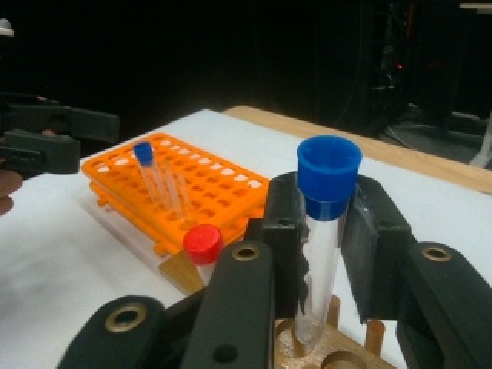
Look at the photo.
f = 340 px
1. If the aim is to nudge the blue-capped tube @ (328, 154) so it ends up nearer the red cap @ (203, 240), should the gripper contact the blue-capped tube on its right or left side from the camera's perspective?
right
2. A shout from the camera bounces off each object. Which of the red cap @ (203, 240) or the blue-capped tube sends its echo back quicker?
the blue-capped tube
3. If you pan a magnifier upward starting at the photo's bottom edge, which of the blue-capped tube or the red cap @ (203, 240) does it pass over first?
the red cap
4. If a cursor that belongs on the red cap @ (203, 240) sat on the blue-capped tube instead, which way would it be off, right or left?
right
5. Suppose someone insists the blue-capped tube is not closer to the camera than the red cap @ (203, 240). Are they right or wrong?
wrong
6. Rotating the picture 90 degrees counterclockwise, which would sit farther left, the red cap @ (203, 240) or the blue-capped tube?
the blue-capped tube
